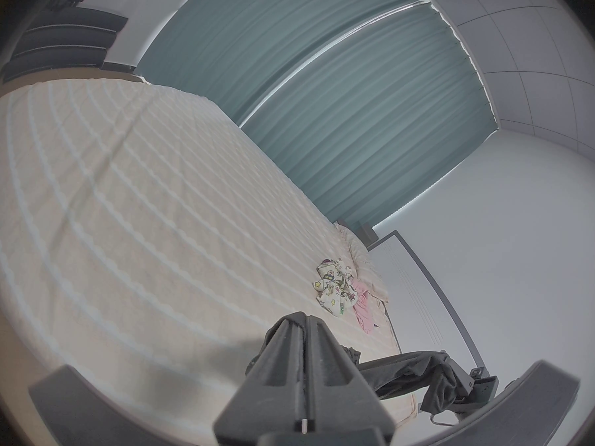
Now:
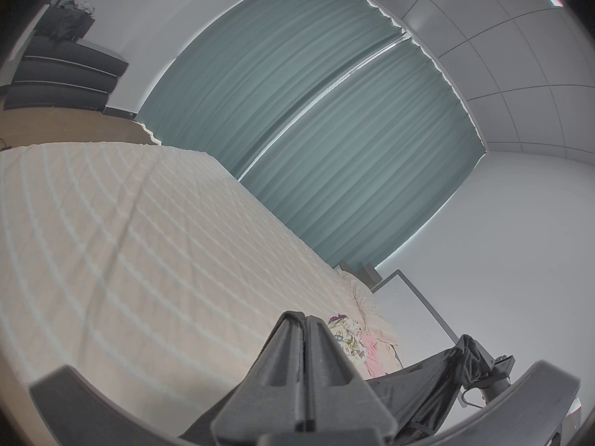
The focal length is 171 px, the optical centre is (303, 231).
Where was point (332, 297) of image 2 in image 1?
[327, 244]
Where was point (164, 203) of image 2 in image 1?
[161, 130]
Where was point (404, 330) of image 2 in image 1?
[396, 288]
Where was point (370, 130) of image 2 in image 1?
[379, 85]
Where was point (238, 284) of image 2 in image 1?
[229, 207]
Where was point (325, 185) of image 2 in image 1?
[328, 136]
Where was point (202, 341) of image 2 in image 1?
[183, 248]
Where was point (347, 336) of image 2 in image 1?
[338, 277]
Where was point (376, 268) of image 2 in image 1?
[374, 228]
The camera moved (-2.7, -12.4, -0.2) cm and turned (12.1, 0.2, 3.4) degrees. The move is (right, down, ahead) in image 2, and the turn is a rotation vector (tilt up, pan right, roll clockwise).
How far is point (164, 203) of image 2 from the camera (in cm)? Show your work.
Match in image 1: (161, 130)
Lens distortion: too large to triangulate
Depth ~ 48.0 cm
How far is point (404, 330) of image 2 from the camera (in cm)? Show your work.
Match in image 1: (396, 288)
Lens distortion: too large to triangulate
Depth ~ 111.3 cm
